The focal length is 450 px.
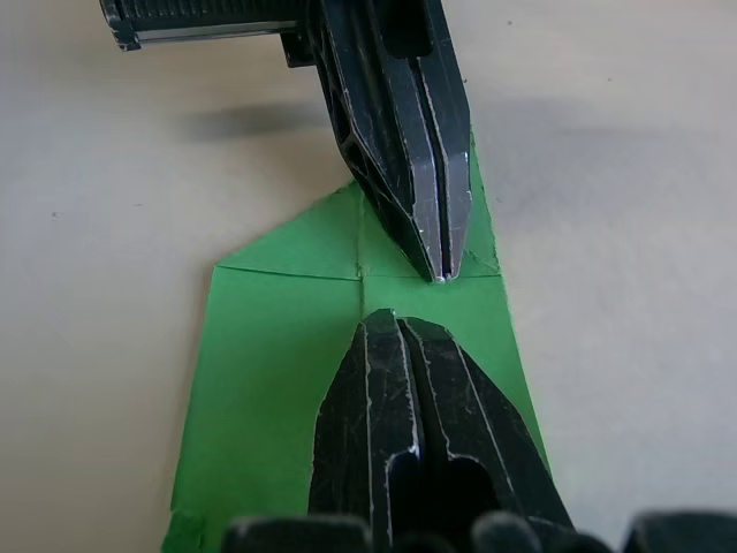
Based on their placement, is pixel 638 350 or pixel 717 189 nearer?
pixel 638 350

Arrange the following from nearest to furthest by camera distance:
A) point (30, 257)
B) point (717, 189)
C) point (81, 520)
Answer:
point (81, 520)
point (30, 257)
point (717, 189)

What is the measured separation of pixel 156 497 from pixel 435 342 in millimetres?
60

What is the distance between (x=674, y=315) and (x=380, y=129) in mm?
87

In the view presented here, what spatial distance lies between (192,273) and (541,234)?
92 millimetres

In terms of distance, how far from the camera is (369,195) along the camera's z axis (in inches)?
4.33

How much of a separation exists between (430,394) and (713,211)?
120 mm

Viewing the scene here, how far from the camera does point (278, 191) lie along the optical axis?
0.124 m

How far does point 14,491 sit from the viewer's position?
8.2cm

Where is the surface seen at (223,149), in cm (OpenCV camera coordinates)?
(-4.3, -3.6, 13.1)

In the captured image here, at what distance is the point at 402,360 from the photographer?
0.238 ft

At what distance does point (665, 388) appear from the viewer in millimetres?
102

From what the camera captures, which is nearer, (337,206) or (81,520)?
(81,520)

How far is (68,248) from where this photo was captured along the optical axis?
0.354 ft

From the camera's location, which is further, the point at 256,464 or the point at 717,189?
the point at 717,189

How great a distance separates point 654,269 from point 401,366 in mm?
88

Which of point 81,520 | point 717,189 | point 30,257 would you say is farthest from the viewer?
point 717,189

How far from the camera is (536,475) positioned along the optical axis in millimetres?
59

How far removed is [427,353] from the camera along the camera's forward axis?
0.074 metres

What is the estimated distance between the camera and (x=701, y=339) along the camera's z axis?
110 millimetres

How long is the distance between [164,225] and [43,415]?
5.0 centimetres

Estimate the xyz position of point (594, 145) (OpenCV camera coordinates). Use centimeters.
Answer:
(7.2, -4.1, 14.3)

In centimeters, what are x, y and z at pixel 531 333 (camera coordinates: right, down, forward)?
(3.8, 1.4, 10.7)
